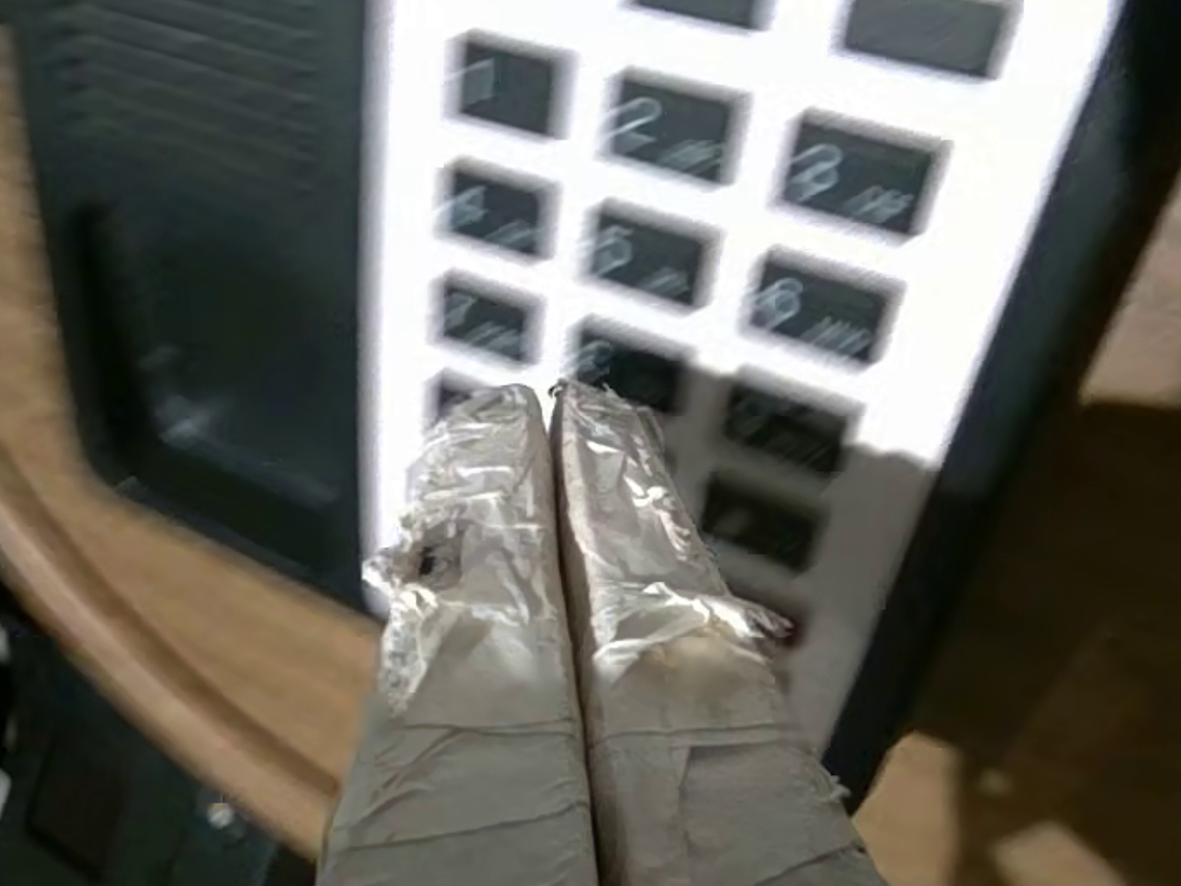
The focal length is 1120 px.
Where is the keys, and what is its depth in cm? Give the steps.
Position in the image: (669, 121)
Edges: (611, 114), (728, 144)
Span in the image = sqrt((728 - 611)^2 + (144 - 114)^2) = 121 px
True span: about 1.4 cm
Depth = focal length * true span / span in the image = 1120 * 1.4 / 121 = 13.0 cm
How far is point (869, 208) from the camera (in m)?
0.12
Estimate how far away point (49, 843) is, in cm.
55.7
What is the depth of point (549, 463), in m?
0.12
